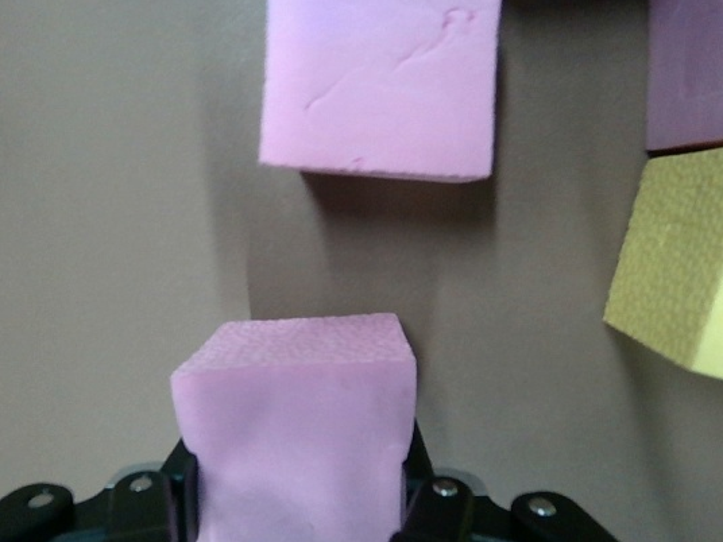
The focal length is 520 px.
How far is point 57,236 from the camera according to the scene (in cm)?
20.2

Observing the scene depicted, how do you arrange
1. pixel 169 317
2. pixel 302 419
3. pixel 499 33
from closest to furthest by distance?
pixel 302 419, pixel 499 33, pixel 169 317

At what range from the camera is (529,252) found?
19.3 centimetres

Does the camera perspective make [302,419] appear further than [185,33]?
No

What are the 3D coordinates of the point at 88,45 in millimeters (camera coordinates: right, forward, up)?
(-104, 191, 86)

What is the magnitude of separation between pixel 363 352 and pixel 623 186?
11.9cm

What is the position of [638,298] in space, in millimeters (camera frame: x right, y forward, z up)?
(90, 173, -9)

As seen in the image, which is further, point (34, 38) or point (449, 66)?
point (34, 38)

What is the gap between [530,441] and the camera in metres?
0.20

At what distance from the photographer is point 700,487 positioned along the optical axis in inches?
7.99

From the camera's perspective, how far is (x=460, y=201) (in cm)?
19.1

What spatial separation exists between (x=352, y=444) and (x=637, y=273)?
0.11 meters

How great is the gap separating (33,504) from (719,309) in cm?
16.4

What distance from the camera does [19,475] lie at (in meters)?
0.22

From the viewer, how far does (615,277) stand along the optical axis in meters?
0.19

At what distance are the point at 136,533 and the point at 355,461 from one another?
0.171ft

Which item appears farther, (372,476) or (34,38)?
(34,38)

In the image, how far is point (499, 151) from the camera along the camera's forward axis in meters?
0.19

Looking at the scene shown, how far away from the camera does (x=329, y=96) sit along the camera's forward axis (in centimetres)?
13.0

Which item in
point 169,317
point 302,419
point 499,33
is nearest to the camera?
point 302,419

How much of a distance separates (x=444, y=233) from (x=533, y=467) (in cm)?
9.7

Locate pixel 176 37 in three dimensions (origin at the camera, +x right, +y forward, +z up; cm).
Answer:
(-6.9, 18.9, 8.7)

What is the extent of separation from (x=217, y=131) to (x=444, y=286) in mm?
103
